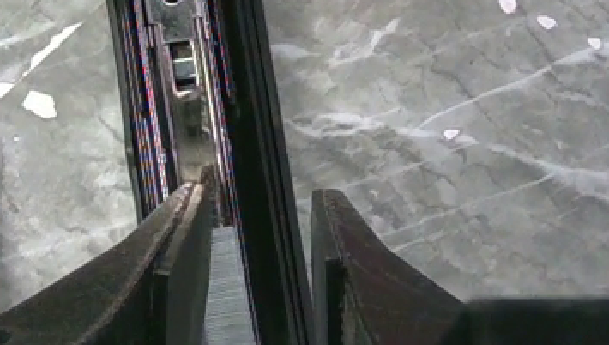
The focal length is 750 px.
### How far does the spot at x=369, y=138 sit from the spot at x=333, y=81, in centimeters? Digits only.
1.7

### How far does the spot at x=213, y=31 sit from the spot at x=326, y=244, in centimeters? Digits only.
6.8

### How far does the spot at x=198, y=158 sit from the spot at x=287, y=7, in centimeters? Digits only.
4.8

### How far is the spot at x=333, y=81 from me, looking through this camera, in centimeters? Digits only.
18.8

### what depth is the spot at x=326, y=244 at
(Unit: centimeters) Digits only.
11.2

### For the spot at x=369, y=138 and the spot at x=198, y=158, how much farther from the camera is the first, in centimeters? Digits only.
2.5

